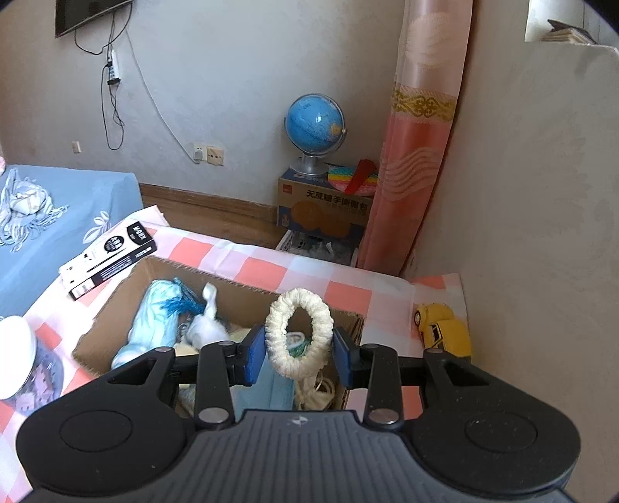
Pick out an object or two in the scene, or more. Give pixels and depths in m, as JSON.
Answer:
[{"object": "cream hair scrunchie", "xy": [300, 332], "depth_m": 0.265}, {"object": "box", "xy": [115, 309], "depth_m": 0.237}]

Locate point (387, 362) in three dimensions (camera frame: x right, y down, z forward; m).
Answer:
(0.028, 0.031, 0.087)

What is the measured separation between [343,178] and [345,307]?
72.1 cm

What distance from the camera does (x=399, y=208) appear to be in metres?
0.71

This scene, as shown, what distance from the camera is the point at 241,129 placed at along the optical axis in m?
1.11

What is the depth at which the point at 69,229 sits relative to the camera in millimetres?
590

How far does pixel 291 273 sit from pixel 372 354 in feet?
0.90

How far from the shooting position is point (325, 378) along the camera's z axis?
237 mm

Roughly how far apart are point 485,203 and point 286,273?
0.30m

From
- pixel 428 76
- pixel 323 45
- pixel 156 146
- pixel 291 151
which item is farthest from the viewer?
pixel 156 146

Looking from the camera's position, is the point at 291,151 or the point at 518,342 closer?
the point at 518,342

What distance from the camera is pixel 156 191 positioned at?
1.45 m

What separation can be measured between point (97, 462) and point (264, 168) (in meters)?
1.27

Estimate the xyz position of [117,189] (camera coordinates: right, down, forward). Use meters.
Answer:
(-0.541, -0.222, 0.708)

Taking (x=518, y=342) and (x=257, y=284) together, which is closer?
(x=518, y=342)

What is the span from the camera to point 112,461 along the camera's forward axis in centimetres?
3.4

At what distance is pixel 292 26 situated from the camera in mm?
775

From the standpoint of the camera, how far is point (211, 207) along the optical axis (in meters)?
1.42
